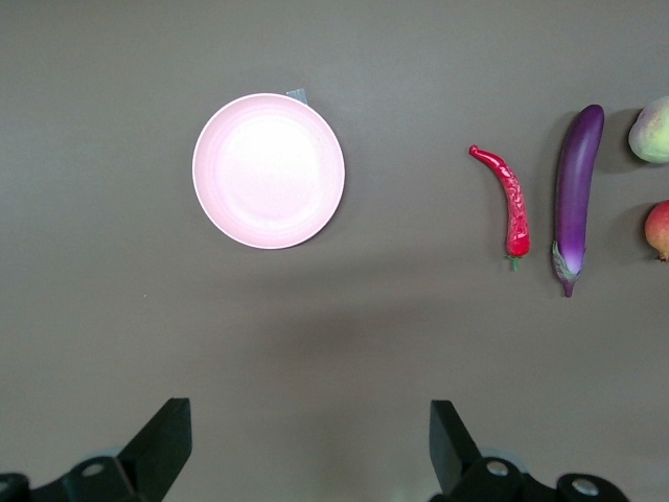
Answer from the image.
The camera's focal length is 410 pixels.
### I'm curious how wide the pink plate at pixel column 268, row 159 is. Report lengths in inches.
About 7.7 in

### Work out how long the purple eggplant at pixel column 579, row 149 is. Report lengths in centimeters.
About 22.8 cm

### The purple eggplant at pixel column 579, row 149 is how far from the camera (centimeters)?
About 50.3 cm

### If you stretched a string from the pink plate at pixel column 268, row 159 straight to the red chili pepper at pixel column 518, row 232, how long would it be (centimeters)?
About 34.6 cm

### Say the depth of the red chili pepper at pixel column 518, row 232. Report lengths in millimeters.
About 536 mm

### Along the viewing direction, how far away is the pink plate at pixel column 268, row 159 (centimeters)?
About 53.3 cm

